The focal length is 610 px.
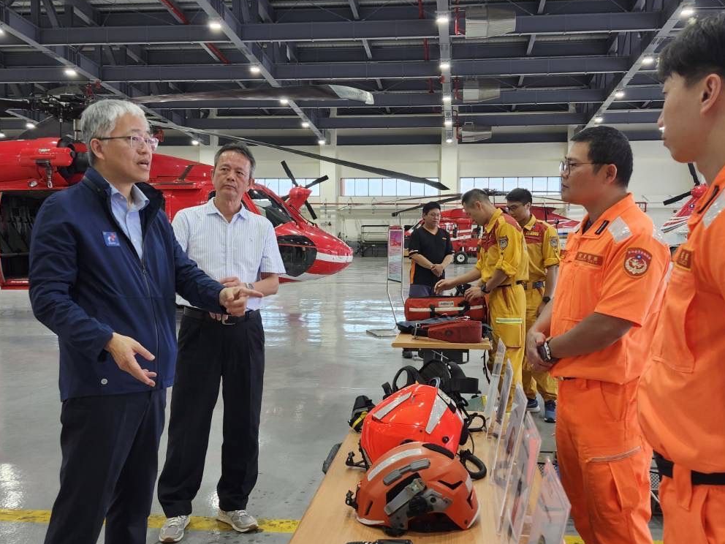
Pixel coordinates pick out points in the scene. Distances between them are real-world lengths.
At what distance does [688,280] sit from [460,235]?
22.7 m

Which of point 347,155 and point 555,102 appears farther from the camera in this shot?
point 347,155

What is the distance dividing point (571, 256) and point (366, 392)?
3.57 m

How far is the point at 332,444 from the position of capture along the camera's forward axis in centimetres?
416

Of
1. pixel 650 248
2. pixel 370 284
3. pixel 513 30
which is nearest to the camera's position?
pixel 650 248

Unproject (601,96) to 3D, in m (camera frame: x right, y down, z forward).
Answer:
(7.01, -5.13, 17.84)

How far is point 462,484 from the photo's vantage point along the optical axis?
1.59 meters

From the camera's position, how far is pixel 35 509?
323cm

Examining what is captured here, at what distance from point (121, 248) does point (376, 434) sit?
1035 millimetres

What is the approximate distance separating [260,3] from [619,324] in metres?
12.8

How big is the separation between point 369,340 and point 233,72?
10375 mm

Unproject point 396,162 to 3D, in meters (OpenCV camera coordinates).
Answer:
(1.54, -4.87, 27.38)

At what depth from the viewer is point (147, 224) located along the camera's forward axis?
2.19m

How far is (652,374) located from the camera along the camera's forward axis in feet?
4.00

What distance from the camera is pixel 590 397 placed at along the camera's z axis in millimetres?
1981

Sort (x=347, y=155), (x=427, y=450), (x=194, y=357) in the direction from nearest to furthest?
1. (x=427, y=450)
2. (x=194, y=357)
3. (x=347, y=155)

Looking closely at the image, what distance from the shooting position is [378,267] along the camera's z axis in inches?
898

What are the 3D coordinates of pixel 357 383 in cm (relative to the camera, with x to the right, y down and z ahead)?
(-4, 107, 578)

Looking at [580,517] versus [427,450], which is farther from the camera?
[580,517]

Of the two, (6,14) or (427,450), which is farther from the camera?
(6,14)

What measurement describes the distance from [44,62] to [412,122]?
498 inches

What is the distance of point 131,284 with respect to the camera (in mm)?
2005

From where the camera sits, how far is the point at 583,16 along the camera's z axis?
12.4m
